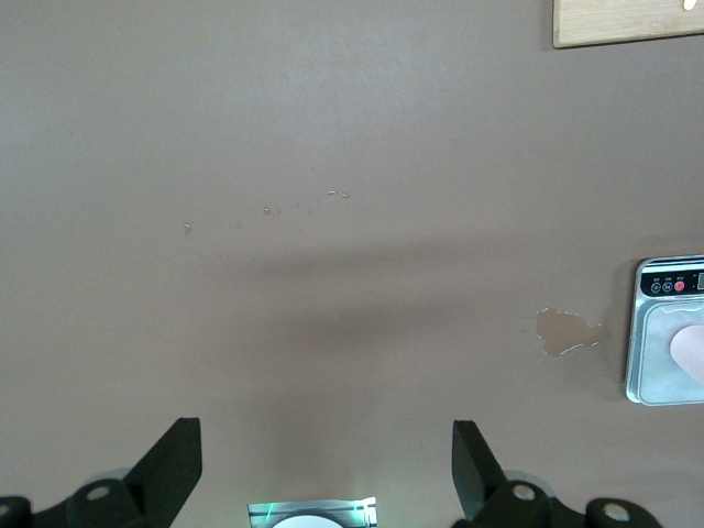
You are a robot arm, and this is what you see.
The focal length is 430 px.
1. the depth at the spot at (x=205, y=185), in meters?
0.516 m.
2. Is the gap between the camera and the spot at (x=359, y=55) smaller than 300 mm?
No.
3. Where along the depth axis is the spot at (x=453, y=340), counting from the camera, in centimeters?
56.8 cm.
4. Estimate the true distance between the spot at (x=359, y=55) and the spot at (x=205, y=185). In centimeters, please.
23.6 cm.
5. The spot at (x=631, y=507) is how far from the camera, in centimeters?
9.6 cm.
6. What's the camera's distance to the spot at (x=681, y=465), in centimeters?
61.8 cm.
